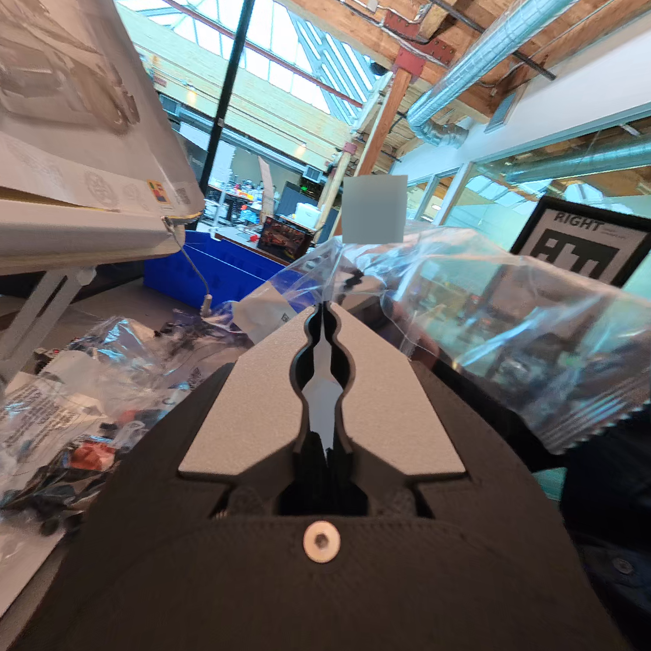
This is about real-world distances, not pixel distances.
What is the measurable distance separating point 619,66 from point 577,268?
2.80m

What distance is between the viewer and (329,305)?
0.13m

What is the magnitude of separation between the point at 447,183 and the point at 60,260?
5.75 meters

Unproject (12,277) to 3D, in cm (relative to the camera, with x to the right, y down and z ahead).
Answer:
(-36.5, -5.4, 34.7)

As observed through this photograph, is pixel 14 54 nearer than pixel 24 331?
Yes

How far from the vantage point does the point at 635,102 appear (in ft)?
6.70

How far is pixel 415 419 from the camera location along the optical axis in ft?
0.25

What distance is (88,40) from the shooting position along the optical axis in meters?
0.20

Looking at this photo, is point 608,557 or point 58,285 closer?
point 58,285

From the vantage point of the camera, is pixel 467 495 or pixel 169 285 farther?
pixel 169 285

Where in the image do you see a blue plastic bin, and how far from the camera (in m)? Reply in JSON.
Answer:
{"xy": [219, 266], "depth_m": 0.496}

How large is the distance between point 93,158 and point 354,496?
29.2 cm

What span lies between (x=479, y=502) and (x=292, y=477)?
43mm

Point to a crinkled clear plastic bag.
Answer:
(506, 327)

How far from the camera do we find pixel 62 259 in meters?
0.15

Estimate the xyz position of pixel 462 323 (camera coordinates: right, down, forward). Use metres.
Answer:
(0.091, 0.000, 0.198)

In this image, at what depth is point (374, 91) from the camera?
4.79 m

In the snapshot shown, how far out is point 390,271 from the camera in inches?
9.67

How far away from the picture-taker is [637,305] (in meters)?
0.16
